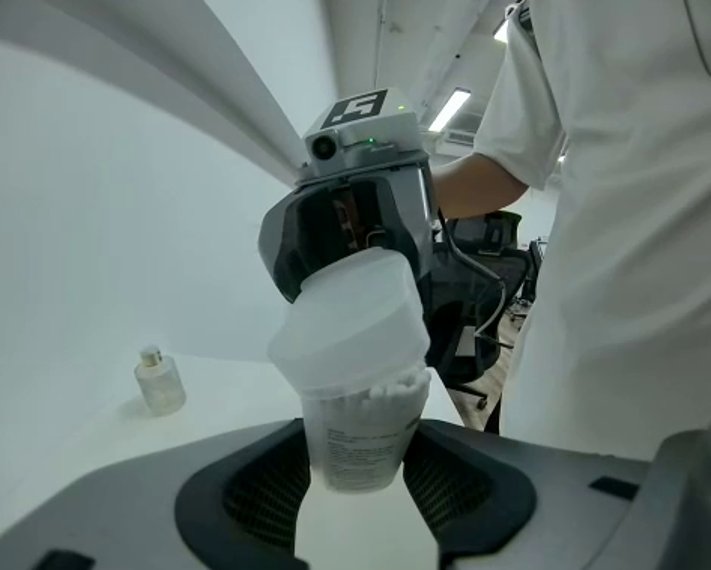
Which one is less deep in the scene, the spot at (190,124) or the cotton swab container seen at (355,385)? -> Closer: the cotton swab container seen at (355,385)
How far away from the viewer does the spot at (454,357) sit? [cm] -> 100.5cm or so.
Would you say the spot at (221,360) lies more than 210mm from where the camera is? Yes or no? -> yes
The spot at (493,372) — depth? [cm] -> That's 164.3cm.
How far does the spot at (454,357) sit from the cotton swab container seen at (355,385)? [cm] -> Looks like 109.4cm.
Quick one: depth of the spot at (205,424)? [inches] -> The spot at (205,424) sits about 10.2in away.
